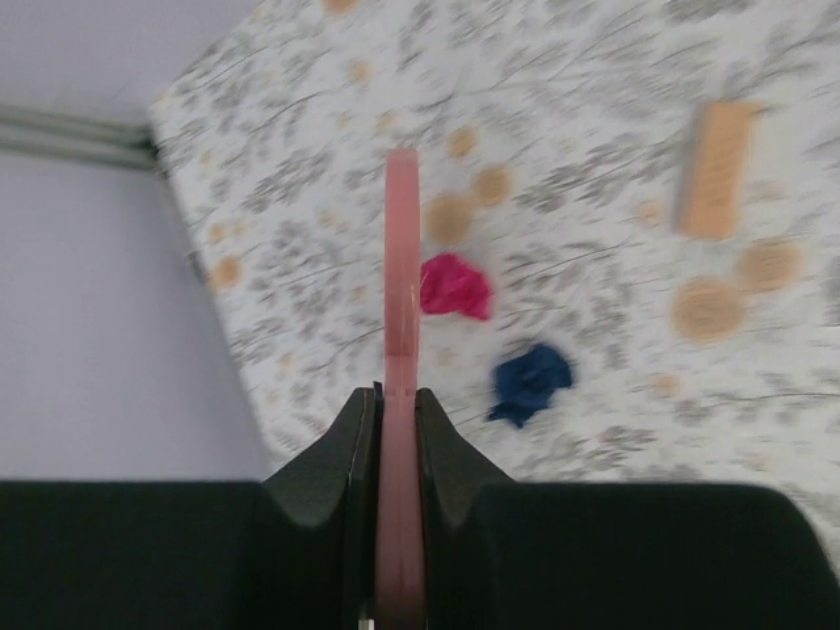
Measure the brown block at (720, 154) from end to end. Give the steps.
Physical span ≈ 7.7 cm
Edges: (705, 237), (730, 101)
Span in pixels = √((730 − 705)² + (237 − 101)²) = 138 px
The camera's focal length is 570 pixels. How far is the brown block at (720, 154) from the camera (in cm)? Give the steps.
Depth = focal length × physical span / span in pixels = 570 × 7.7 / 138 = 31.8 cm
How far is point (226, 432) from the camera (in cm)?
55.2
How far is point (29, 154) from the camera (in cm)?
49.0
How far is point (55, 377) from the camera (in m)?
0.439
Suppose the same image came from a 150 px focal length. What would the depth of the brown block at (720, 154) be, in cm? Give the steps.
Depth = focal length × physical span / span in pixels = 150 × 7.7 / 138 = 8.4 cm
